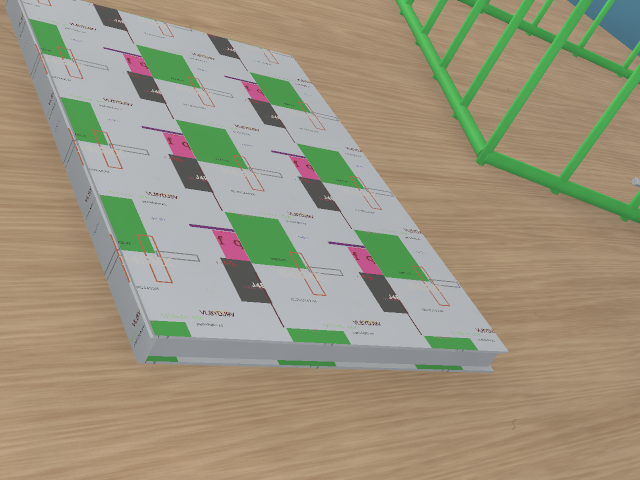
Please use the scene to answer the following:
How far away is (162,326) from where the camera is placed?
25.2 centimetres

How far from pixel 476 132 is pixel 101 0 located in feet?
0.664

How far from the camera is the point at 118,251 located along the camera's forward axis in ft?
0.889

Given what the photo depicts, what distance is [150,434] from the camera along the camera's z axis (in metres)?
0.234

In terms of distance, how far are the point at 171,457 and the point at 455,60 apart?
44.5 cm

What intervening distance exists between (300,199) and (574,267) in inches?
6.32

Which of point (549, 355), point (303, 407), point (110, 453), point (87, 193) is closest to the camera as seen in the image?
point (110, 453)

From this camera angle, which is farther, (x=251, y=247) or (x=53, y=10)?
(x=53, y=10)

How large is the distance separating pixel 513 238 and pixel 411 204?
0.183 ft

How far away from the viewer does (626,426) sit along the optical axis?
346 mm

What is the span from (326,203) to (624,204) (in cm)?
23.5

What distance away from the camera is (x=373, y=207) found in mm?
368

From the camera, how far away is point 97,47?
367 millimetres

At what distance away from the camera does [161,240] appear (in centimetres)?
28.3

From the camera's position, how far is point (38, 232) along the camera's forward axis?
277 mm

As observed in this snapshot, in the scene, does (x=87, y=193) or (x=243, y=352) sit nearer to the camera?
(x=243, y=352)

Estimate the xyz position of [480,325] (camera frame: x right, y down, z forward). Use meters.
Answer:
(0.057, 0.030, 0.333)

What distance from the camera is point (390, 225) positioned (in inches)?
14.26

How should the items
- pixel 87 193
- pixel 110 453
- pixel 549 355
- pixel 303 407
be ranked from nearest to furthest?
pixel 110 453
pixel 303 407
pixel 87 193
pixel 549 355

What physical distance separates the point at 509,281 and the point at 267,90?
0.434 ft

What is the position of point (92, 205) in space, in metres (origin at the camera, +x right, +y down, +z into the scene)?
(-0.069, -0.011, 0.288)

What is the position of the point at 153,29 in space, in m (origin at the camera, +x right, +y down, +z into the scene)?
(-0.072, -0.090, 0.405)

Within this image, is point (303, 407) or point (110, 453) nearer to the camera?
point (110, 453)
